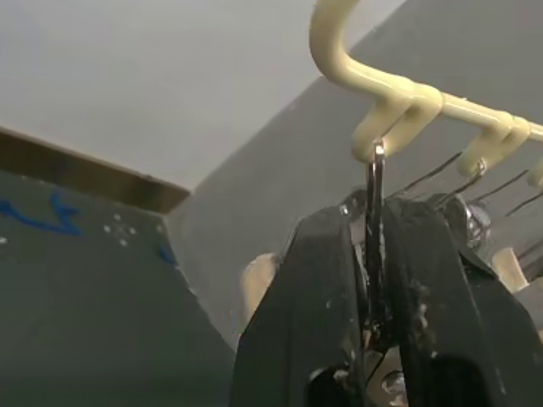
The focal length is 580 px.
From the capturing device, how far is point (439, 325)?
0.067m

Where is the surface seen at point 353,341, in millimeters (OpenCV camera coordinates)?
(10, 16, 66)

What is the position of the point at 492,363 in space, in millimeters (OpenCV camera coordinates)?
(25, 18, 63)

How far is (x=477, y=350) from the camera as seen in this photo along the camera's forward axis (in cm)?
6.4

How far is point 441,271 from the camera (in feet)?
0.244

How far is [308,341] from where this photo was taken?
0.221 ft

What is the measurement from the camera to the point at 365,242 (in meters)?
0.098

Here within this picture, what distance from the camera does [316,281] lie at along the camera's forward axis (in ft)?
0.250

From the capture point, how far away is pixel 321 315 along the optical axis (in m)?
0.070

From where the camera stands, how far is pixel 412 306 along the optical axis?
0.232 feet

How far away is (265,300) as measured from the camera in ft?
0.251
